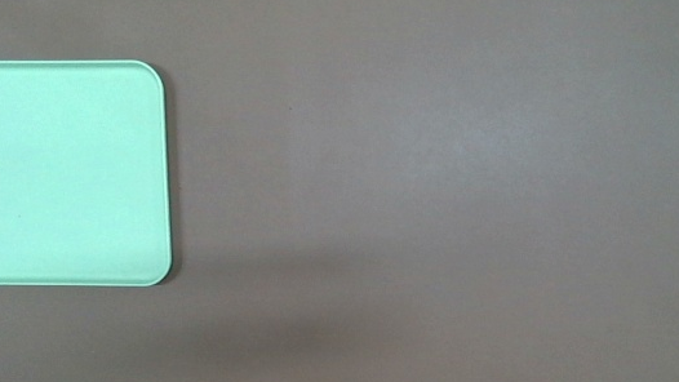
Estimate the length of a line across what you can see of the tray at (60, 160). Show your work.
Real span: about 26.7 cm
Edge pixels: (60, 62), (60, 284)
Span in the image = 284 - 62 = 222 px
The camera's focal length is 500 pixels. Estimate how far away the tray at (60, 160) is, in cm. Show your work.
Distance = focal length * real span / span in the image = 500 * 26.7 / 222 = 60.1 cm
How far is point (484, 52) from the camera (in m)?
0.57
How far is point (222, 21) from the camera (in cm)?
57.5
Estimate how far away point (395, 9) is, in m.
0.57
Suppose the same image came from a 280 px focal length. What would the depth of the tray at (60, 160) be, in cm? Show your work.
Distance = focal length * real span / span in the image = 280 * 26.7 / 222 = 33.7 cm
